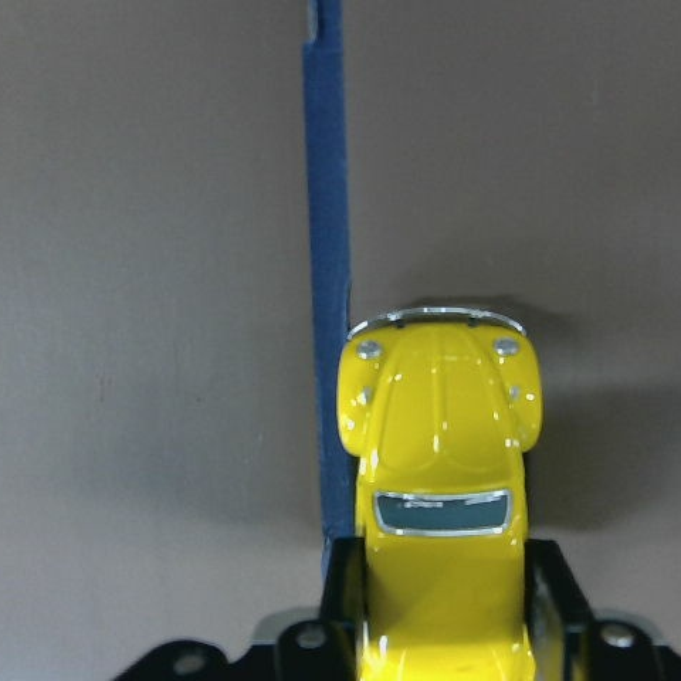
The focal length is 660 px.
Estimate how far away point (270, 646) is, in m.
0.107
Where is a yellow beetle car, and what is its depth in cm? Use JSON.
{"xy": [440, 405], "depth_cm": 14.0}
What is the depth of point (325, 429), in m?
0.175
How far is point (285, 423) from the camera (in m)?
0.176
